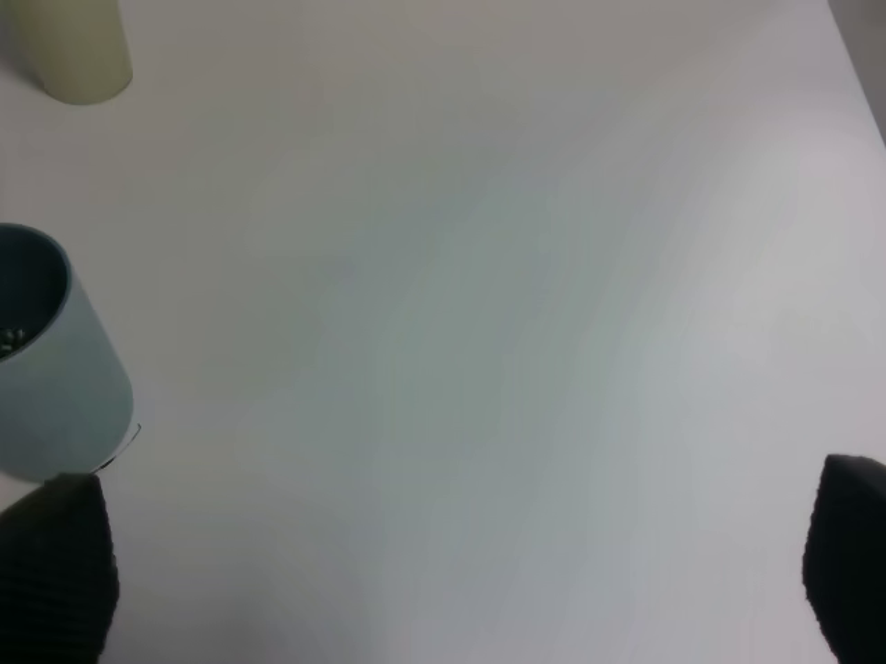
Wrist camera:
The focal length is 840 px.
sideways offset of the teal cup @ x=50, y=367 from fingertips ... 0.114 meters to the left
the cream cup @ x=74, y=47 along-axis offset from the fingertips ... 0.330 meters
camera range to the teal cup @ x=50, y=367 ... 0.250 meters
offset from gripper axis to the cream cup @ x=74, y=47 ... 0.169 meters to the left, then 0.043 meters up
